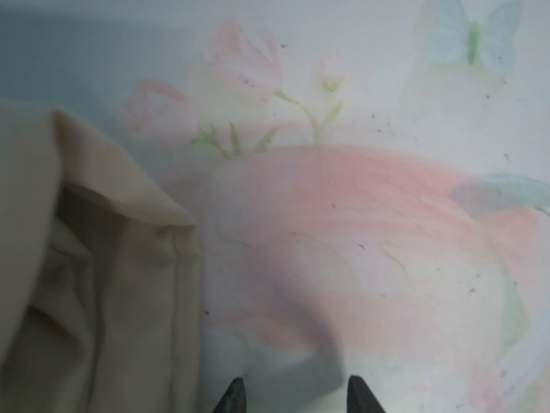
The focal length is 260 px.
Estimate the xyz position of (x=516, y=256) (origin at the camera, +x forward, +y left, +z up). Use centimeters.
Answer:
(10.2, -10.2, -2.0)

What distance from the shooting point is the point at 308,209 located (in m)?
0.101

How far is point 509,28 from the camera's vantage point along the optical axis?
0.366 ft

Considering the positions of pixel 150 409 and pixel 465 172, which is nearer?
pixel 150 409

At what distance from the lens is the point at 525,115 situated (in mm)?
108

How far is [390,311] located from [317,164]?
0.061 meters

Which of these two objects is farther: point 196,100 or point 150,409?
point 196,100

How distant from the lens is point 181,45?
0.107m

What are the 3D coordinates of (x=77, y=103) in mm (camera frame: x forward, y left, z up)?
(104, 69, 33)

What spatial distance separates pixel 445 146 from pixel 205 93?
0.316ft

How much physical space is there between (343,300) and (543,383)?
9.5 centimetres

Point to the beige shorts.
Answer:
(10, 264)

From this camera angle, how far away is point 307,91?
106mm

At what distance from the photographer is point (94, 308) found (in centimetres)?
8.9

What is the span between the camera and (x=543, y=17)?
11.2 cm

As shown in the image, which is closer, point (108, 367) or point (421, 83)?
point (108, 367)

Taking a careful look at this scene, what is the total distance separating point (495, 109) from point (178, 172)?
130 millimetres

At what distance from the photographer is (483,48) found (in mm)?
110
